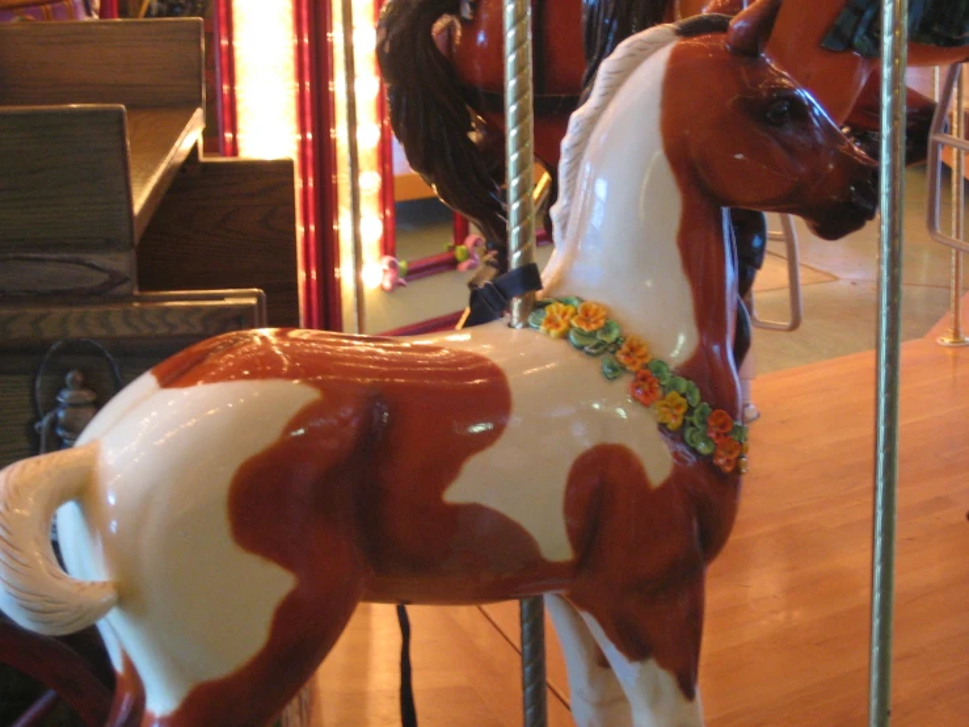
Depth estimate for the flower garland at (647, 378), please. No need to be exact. About 2.43 m
